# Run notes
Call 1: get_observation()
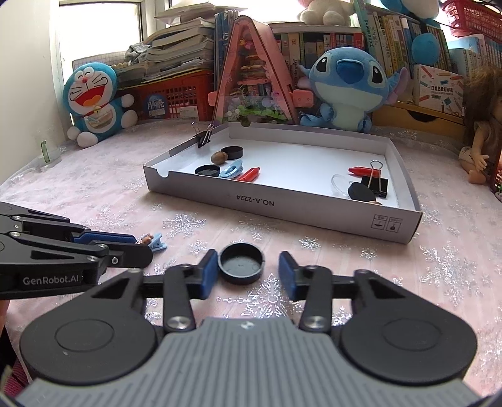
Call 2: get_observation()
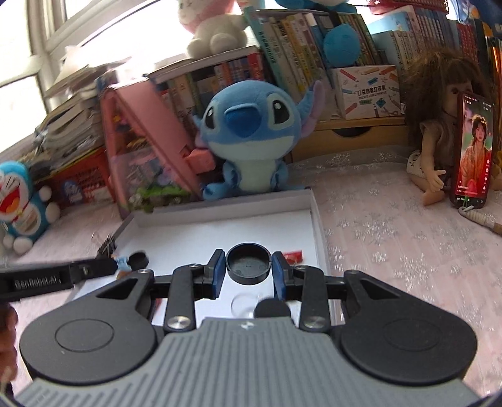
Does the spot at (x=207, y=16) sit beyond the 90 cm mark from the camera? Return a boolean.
false
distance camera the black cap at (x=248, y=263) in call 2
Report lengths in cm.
15.3 cm
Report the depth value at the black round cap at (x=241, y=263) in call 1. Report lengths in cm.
15.7 cm
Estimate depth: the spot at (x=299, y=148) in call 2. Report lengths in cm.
40.6 cm
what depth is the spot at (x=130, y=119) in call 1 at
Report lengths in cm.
59.1 cm
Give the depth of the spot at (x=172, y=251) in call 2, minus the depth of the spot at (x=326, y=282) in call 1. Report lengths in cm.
22.8 cm
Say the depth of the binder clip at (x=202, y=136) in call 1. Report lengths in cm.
36.3 cm
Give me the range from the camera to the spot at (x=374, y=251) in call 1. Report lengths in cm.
17.4 cm
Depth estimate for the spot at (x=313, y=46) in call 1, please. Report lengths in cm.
44.7 cm
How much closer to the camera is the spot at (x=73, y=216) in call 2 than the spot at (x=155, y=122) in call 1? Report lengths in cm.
10.2 cm
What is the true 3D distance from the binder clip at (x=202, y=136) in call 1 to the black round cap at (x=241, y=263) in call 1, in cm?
26.2 cm
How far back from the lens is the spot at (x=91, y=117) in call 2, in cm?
39.0 cm
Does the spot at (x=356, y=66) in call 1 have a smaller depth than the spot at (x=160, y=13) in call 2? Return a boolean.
true
